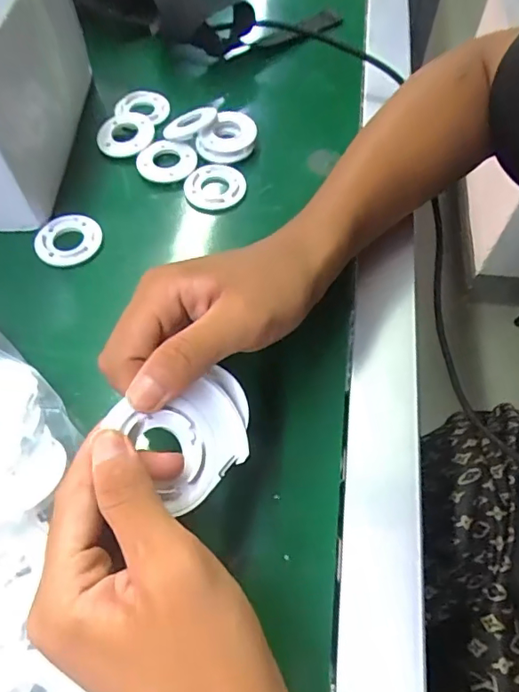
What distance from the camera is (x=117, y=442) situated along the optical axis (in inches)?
7.78

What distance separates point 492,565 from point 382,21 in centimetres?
46.7

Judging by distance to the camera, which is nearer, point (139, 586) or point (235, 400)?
point (139, 586)

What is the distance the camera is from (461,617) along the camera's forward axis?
39.3 cm

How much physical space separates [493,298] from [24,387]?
4.227ft

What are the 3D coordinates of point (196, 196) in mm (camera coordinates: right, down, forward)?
(-45, -106, 363)

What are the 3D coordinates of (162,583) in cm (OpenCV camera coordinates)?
(-3.1, 7.5, 16.2)

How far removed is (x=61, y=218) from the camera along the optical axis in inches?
13.66

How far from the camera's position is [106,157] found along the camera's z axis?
381 millimetres

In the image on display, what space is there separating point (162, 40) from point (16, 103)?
129 millimetres

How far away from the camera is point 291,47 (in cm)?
41.7

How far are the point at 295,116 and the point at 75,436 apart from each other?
0.31 metres

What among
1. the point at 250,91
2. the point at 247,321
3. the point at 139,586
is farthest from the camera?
the point at 250,91

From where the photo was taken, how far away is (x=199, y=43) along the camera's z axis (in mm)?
400

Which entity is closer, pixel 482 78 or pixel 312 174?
pixel 482 78

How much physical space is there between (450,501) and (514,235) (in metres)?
0.91

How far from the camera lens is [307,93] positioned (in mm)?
405

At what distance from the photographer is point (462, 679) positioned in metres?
0.38

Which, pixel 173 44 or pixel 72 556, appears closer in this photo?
pixel 72 556

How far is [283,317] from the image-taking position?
229mm

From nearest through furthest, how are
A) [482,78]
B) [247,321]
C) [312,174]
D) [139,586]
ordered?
[139,586], [247,321], [482,78], [312,174]

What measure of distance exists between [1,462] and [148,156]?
0.765 ft

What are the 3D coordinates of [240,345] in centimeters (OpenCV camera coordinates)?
(-0.8, 0.0, 22.0)
